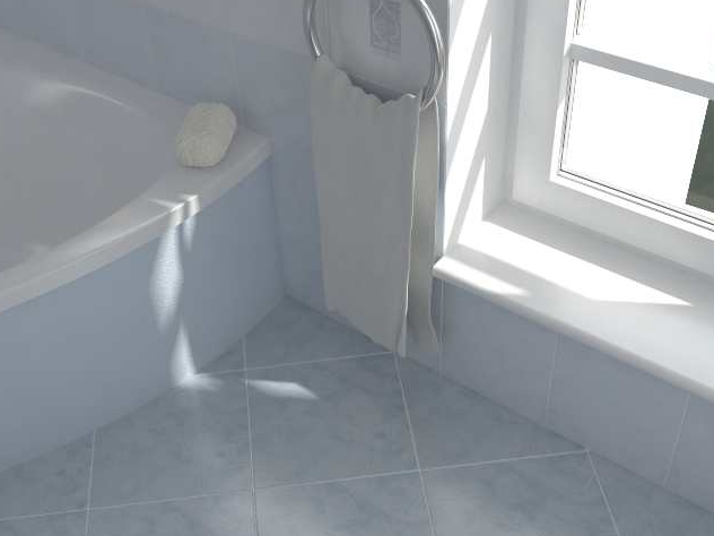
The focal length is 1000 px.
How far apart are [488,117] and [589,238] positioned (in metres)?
0.32

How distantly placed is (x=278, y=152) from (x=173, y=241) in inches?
11.9

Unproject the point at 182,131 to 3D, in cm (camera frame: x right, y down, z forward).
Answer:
(-35, -27, 200)

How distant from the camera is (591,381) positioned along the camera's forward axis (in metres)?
1.89

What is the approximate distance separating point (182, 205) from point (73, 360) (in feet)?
1.25

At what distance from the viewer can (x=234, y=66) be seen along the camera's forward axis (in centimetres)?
204

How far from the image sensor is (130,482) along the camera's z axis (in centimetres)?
199

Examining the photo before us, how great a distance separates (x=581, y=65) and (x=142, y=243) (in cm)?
86

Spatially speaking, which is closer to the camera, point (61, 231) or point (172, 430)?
point (172, 430)

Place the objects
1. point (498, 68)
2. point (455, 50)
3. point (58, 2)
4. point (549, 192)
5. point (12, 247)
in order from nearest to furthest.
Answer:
point (455, 50) < point (498, 68) < point (549, 192) < point (58, 2) < point (12, 247)

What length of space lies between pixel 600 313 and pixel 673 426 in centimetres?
24

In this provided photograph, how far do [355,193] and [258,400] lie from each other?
1.72 feet

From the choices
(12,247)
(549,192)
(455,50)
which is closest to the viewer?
(455,50)

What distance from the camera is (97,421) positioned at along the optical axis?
209 cm

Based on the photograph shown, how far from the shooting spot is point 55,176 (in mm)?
2414

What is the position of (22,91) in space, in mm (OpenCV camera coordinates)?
(-803, -425, 2377)

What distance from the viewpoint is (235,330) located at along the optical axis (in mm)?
2258

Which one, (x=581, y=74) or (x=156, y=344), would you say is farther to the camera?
(x=156, y=344)

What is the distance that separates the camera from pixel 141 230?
1892 mm

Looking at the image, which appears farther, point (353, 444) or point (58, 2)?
point (58, 2)

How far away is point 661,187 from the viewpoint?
182 cm

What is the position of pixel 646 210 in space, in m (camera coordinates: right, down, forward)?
(0.52, -0.10, 1.86)

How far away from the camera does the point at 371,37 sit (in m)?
1.76
